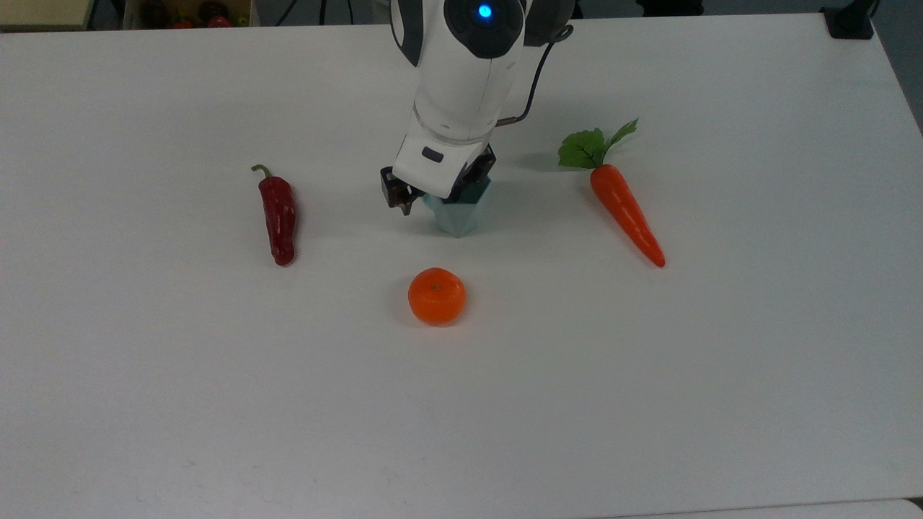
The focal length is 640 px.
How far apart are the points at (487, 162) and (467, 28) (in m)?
0.264
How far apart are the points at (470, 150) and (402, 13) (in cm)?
14.4
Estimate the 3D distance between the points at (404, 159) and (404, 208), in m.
0.192
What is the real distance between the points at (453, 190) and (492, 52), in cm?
32.6
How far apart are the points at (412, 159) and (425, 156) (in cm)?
1.3
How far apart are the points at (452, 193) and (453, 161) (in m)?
0.217
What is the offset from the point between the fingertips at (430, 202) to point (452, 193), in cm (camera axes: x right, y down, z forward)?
3.0, -1.2, 0.2
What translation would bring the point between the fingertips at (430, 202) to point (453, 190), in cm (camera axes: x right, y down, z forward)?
3.2, -1.4, -0.9
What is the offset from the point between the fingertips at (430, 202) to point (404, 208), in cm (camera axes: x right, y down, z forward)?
-3.2, 1.1, -2.9
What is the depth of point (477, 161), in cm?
78.4
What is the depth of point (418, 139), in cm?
64.3
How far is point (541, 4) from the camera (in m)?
0.612
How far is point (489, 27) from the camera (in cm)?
53.1
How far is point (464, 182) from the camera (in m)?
0.795
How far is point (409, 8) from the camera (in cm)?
58.4
